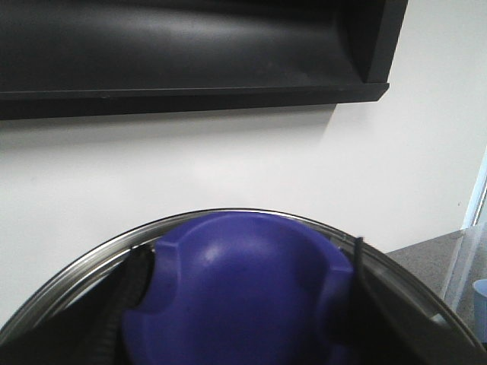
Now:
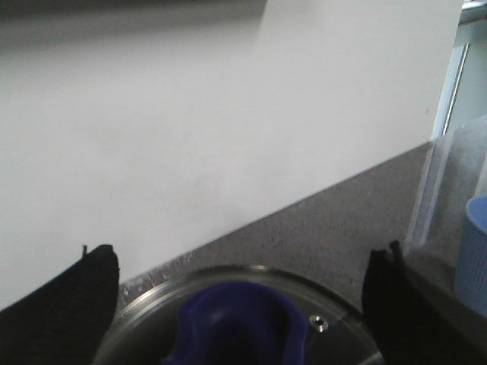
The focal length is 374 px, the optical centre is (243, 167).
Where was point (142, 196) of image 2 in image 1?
hidden
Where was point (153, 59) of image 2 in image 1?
[246, 146]
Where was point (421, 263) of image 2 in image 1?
hidden
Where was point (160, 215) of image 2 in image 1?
hidden
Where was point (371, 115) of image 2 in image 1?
[409, 201]
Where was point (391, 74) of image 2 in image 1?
[428, 169]
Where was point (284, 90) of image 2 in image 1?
[338, 175]
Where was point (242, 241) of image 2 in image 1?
hidden
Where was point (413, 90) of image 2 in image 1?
[447, 184]
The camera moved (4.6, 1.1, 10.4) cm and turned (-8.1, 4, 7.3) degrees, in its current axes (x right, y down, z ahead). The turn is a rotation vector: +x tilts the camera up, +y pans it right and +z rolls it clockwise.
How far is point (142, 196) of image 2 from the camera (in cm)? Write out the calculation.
Same point in image 1: hidden, so can't triangulate
Depth ~ 38.2 cm
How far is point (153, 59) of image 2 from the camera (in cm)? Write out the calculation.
Same point in image 1: (246, 146)
Lens distortion: small
Without the rotation = (246, 146) rotated by (8.1, -4, -7.3) degrees = (214, 94)
Shift in x = 214 - 153 = 61 px
Pixels from centre = 214 - 243 = -29 px
Depth = (focal length * move right - pixels from centre * move ahead) / shift = (374 * 4.6 - (-29) * 10.4) / 61 = (1720.4 - (-301.6)) / 61 = 2022 / 61 = 33.1 cm
